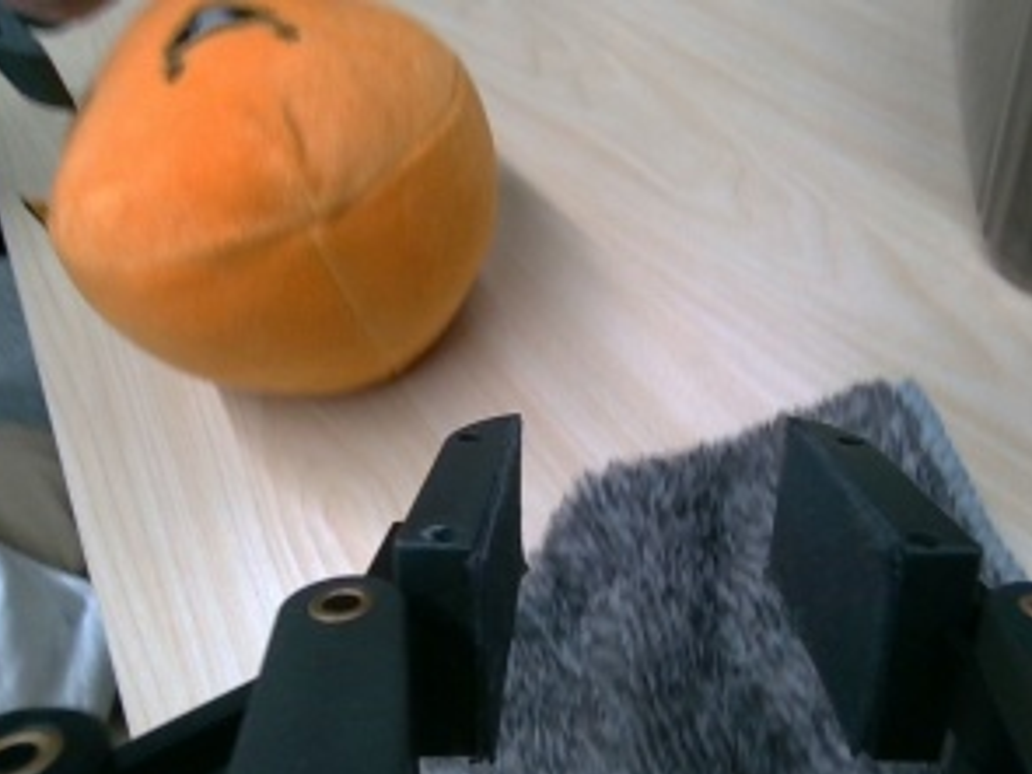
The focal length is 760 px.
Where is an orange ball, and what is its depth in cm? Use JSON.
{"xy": [271, 218], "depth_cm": 16.9}
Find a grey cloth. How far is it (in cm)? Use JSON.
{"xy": [666, 726], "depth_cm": 13.7}
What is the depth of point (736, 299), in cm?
24.1
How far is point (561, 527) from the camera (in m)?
0.168
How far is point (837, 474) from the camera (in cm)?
8.8
